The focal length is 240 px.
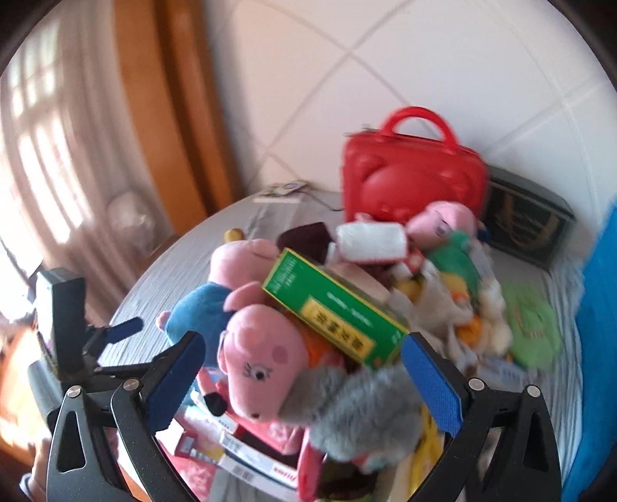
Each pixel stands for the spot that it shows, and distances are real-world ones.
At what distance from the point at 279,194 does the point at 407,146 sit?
0.47 metres

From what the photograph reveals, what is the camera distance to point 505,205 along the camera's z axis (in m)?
0.38

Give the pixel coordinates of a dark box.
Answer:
(524,224)

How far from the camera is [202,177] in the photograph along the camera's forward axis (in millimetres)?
802

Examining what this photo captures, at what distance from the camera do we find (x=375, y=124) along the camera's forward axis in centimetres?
50.8

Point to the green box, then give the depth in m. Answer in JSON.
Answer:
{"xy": [335, 309], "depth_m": 0.224}

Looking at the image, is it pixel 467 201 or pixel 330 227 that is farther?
pixel 330 227

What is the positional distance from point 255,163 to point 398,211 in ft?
1.82

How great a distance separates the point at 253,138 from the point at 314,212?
326 mm

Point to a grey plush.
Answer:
[362, 413]

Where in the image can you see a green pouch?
(531, 324)

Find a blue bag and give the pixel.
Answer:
[597, 328]

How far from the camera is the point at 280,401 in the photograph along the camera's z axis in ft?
0.60

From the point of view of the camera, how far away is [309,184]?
0.72m

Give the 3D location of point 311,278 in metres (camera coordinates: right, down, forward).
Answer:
(0.007, 0.015, 0.232)

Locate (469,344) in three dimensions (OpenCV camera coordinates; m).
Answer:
(0.232, 0.114, 0.261)

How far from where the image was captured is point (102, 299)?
1097 mm

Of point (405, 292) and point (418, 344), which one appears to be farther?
point (405, 292)

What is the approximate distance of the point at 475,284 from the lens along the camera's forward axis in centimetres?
28.8

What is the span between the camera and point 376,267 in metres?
0.31

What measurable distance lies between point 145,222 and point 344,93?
3.945 ft
